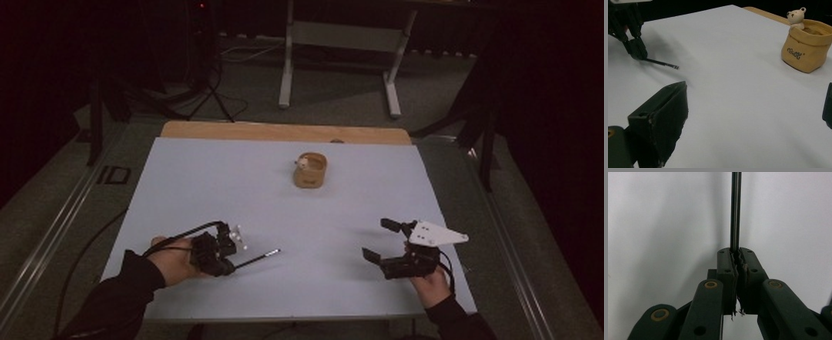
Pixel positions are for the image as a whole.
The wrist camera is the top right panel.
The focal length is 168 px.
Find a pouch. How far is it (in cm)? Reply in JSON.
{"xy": [806, 46], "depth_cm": 28.8}
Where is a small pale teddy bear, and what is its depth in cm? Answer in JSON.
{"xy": [796, 17], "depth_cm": 28.5}
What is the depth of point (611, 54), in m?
0.38
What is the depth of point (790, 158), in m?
0.19
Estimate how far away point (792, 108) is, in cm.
25.1
